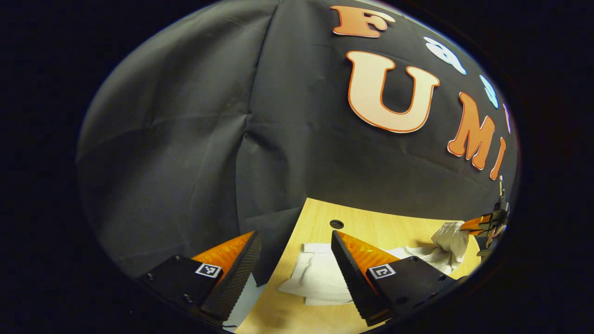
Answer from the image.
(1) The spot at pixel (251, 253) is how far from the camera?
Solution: 0.106 m
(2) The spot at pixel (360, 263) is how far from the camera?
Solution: 0.077 m
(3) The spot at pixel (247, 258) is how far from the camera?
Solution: 0.095 m
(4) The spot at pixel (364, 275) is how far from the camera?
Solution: 0.062 m
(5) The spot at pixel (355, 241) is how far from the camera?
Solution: 0.110 m
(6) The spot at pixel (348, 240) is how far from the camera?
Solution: 0.114 m
